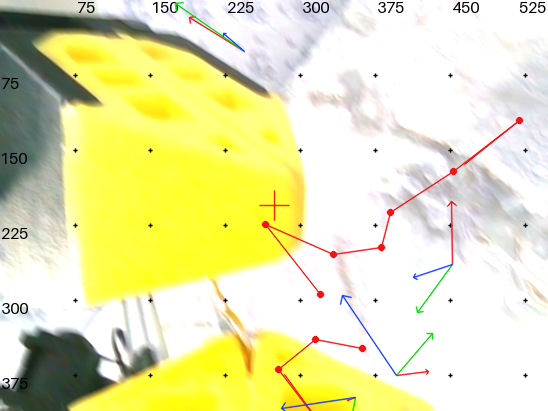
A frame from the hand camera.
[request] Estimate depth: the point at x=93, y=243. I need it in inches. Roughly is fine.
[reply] around 3 inches
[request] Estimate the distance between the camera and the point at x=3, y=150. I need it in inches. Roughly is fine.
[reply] around 3 inches
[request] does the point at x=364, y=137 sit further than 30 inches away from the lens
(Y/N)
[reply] N
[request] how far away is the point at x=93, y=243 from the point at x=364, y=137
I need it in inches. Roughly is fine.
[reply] around 17 inches
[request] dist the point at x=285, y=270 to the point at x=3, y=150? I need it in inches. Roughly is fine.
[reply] around 15 inches
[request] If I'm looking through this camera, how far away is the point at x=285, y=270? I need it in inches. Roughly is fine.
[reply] around 18 inches
